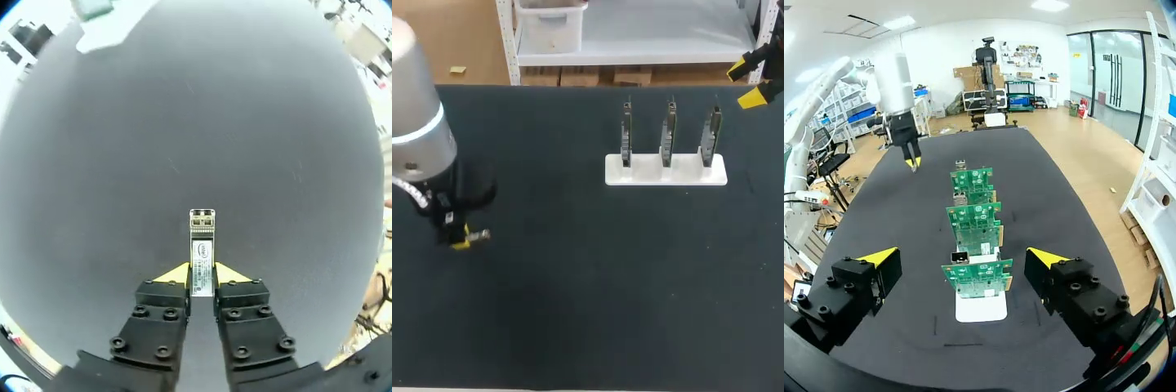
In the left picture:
the point at <205, 346> distance from viewpoint (centimeters): 10.5
front-most of the dark table at <194, 123>, the optical module at <204, 243>: optical module
the point at <231, 181> depth estimate (centimeters): 11.9
the point at <230, 64>/the point at <262, 338> farther from lens: point at <230, 64>
the point at <215, 194> distance from lens (centimeters): 11.8
